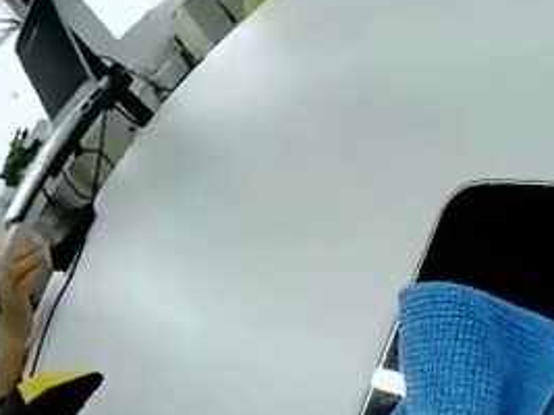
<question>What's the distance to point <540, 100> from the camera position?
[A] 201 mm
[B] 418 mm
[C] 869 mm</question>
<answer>A</answer>
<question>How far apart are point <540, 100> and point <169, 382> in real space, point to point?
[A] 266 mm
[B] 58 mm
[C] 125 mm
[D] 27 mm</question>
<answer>A</answer>
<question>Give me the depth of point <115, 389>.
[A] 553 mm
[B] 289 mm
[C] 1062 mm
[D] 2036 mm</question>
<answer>B</answer>
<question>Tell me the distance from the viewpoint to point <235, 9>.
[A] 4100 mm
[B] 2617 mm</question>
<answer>A</answer>
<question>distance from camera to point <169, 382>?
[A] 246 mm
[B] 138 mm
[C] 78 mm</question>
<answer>A</answer>
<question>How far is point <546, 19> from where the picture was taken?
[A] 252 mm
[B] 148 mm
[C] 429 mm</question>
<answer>A</answer>
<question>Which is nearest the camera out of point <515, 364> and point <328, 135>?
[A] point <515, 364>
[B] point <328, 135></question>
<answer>A</answer>
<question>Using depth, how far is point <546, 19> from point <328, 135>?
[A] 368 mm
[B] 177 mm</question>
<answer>B</answer>
